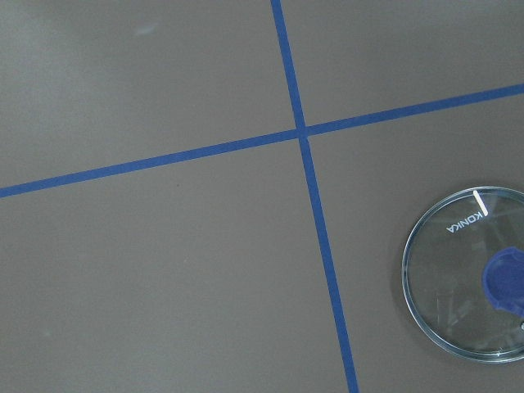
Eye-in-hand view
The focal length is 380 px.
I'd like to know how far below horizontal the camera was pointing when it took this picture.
roughly 87°

